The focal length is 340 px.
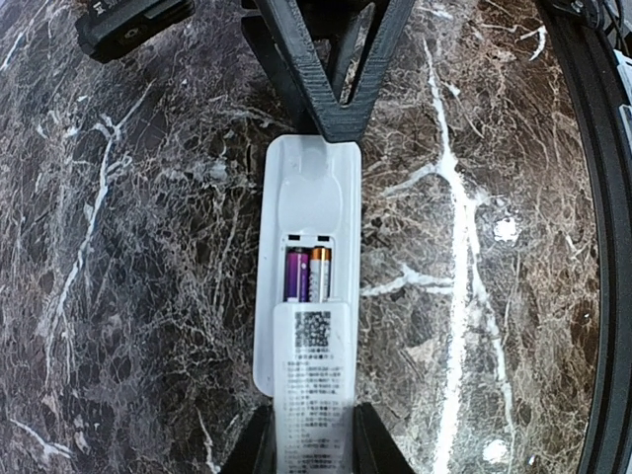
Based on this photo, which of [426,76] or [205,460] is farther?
[426,76]

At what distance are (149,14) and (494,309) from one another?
22.4 cm

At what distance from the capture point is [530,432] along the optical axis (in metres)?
0.147

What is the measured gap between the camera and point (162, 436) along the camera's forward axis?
0.531 feet

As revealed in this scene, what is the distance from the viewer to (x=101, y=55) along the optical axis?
11.9 centimetres

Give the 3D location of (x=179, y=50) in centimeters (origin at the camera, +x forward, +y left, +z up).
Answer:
(21.4, 9.6, 14.0)

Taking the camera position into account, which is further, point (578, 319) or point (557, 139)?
point (557, 139)

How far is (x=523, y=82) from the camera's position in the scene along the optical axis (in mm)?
191

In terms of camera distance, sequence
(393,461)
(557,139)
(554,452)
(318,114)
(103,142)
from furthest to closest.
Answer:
(103,142) → (557,139) → (554,452) → (318,114) → (393,461)

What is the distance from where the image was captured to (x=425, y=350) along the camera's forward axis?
163 millimetres

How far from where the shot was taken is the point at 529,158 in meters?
0.180

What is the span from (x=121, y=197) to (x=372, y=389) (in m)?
0.186

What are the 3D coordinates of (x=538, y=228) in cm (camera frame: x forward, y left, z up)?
(17.1, -13.8, 0.6)

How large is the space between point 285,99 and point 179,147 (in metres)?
0.075

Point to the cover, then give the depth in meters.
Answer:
[314, 386], 0.092 meters

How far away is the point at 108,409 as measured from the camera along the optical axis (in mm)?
166

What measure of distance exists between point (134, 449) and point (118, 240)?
0.131 m

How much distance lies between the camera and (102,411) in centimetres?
16.6
